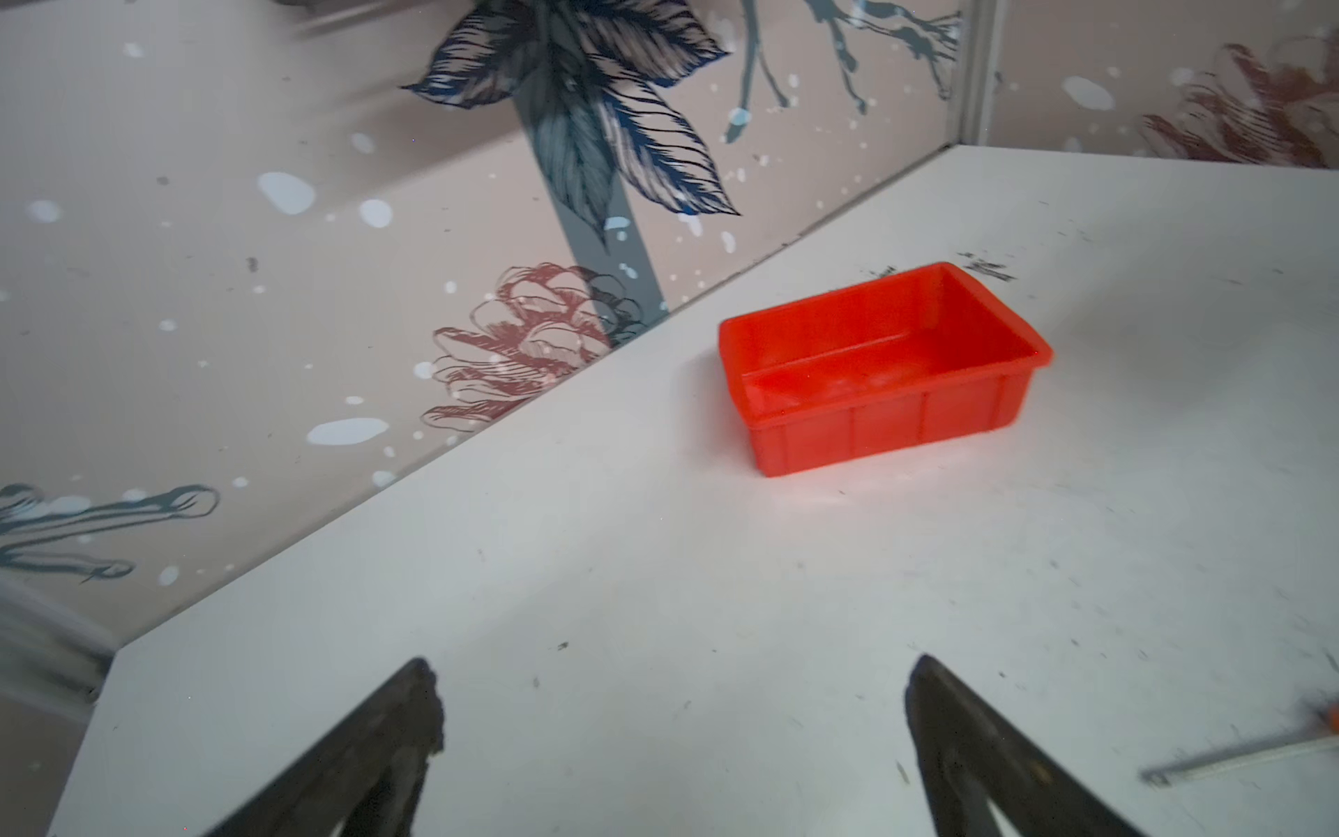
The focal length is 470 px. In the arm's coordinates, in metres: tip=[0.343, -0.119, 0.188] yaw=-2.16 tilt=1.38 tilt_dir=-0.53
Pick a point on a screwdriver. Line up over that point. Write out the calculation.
Screwdriver: at (1206, 765)
Spot straight below the gripper: below the picture
Offset right in the picture ≈ 0.181 m
Offset up in the picture ≈ 0.021 m
Picture right, in the arm's axes = (cos(yaw), sin(yaw)) = (cos(-2.16), sin(-2.16)) = (-0.556, -0.831)
Picture up, in the arm's axes = (-sin(yaw), cos(yaw)) = (0.831, -0.556)
Move = offset right × picture right + offset up × picture up = 0.181 × (-0.556, -0.831) + 0.021 × (0.831, -0.556) = (-0.083, -0.162) m
Goal = tip + move = (0.343, -0.119) + (-0.083, -0.162) = (0.260, -0.281) m
Distance to move = √((-0.083)² + (-0.162)²) = 0.182 m
Lined up before moving (within 0.02 m)? 0.182 ≥ 0.02, so no
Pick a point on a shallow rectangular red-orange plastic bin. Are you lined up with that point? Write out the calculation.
Shallow rectangular red-orange plastic bin: at (899, 361)
Spot straight below the gripper: below the picture
Offset right in the picture ≈ 0.164 m
Offset up in the picture ≈ 0.291 m
Picture right, in the arm's axes = (cos(yaw), sin(yaw)) = (cos(-2.16), sin(-2.16)) = (-0.556, -0.831)
Picture up, in the arm's axes = (-sin(yaw), cos(yaw)) = (0.831, -0.556)
Move = offset right × picture right + offset up × picture up = 0.164 × (-0.556, -0.831) + 0.291 × (0.831, -0.556) = (0.151, -0.298) m
Goal = tip + move = (0.343, -0.119) + (0.151, -0.298) = (0.494, -0.417) m
Distance to move = √(0.151² + (-0.298)²) = 0.334 m
Lined up (within 0.02 m)? 0.334 ≥ 0.02, so no
